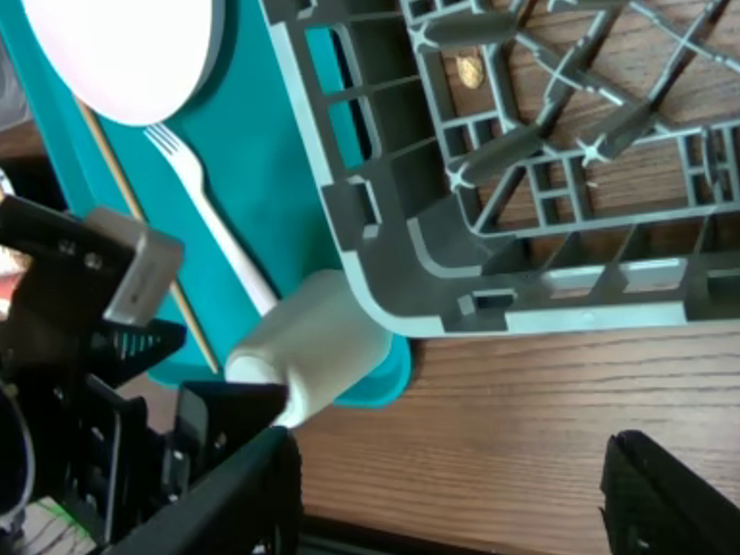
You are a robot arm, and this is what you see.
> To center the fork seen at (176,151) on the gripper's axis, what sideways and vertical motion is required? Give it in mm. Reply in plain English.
Aligning the claw with the fork seen at (176,151) in the gripper's own frame takes 192 mm left and 57 mm down.
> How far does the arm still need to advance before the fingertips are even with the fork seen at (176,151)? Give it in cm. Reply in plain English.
The remaining forward travel before the fingers are even with the fork seen at (176,151) is 34.2 cm.
